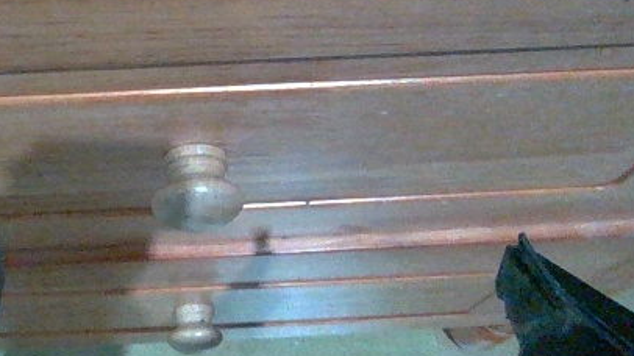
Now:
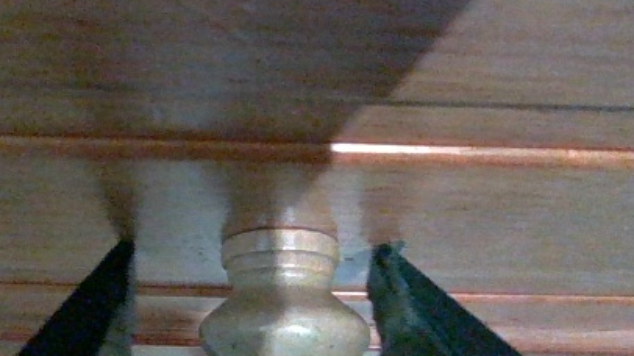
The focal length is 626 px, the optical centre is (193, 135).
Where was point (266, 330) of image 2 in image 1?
[190, 190]
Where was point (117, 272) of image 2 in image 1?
on the gripper
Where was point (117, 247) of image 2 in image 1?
on the gripper
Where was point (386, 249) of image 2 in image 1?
on the gripper
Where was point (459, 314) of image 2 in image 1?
on the gripper
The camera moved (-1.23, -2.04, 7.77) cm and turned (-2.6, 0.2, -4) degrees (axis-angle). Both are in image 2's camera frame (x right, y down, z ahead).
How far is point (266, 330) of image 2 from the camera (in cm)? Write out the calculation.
Match in image 1: (190, 190)
Lens distortion: small
Corrected for the turn = (190, 190) rotated by (2.6, -0.2, 4) degrees = (185, 161)
Shift in y = 161 - 330 = -169 px
Pixels from centre = 161 - 135 = 26 px
Depth = (focal length * move down - pixels from centre * move ahead) / shift = (626 * (-2.04) - 26 * 7.77) / (-169) = (-1277.04 - 202.02) / (-169) = -1479.06 / (-169) = 8.8 cm
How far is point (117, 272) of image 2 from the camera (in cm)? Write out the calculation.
Match in image 1: it moves with the camera, so can't triangulate
Estimated depth: about 8.4 cm
